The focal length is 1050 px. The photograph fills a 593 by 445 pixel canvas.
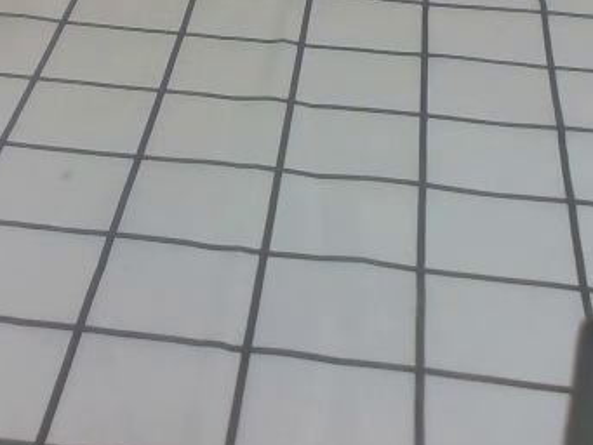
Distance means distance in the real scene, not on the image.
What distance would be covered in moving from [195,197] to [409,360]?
0.091m

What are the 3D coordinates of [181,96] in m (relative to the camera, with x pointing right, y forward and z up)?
(-0.042, 0.379, 0.046)

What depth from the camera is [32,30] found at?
0.405m

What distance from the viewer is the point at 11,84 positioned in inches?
14.95

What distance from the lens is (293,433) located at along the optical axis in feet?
0.896

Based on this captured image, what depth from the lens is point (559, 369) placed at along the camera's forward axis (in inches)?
11.57

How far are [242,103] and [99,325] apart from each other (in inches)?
4.50

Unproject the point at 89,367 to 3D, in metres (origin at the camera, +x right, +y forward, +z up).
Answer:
(-0.056, 0.286, -0.040)

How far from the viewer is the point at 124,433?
0.270m

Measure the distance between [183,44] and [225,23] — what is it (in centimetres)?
2.2

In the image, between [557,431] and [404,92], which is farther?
[404,92]

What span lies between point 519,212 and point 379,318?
6.7 centimetres

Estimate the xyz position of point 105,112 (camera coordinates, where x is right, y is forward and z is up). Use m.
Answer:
(-0.068, 0.370, 0.039)

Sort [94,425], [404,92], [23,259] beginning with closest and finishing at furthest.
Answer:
1. [94,425]
2. [23,259]
3. [404,92]

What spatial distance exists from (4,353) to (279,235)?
9.1cm

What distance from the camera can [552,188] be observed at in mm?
350

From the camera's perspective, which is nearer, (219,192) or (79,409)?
(79,409)

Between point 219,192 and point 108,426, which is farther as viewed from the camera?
point 219,192

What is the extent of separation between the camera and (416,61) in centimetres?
40.2

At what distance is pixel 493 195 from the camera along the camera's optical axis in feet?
1.135

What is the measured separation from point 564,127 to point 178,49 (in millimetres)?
146

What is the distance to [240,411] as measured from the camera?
10.92 inches

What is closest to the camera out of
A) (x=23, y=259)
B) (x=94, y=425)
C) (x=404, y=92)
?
(x=94, y=425)
